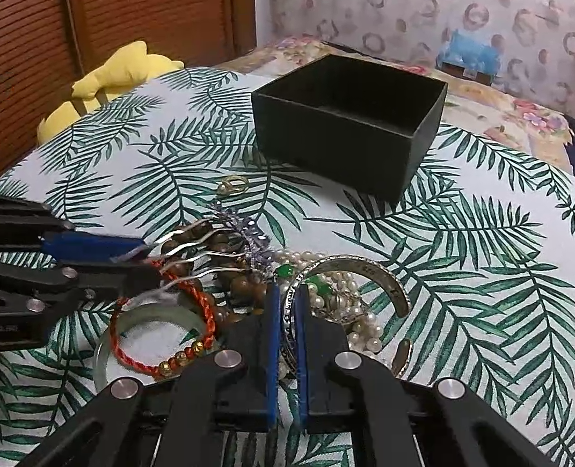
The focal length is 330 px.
Work out how far the spot at (485, 99) is from the camera's viewpoint. I need it in centimetres. Reply in plain English.
=> I'd say 103.5 centimetres.
Report the depth value at the spot at (289, 5). I need it in centimetres. Reply in plain English.
=> It's 191.0 centimetres away.
Estimate the true distance between the spot at (120, 346) and the spot at (438, 164). I need it in centimetres. Reply in plain English.
=> That's roughly 27.5 centimetres.
What's the depth of the spot at (153, 283) in this frame? I need it in centimetres. Reply in plain English.
=> Around 15.4 centimetres.
How far does the camera sit from the spot at (120, 346)? I need it in centimetres. Reply in plain English.
=> That's 15.9 centimetres.
Would you say the spot at (342, 23) or the spot at (249, 335) is farther from the camera? Reply in plain English.
=> The spot at (342, 23) is further.
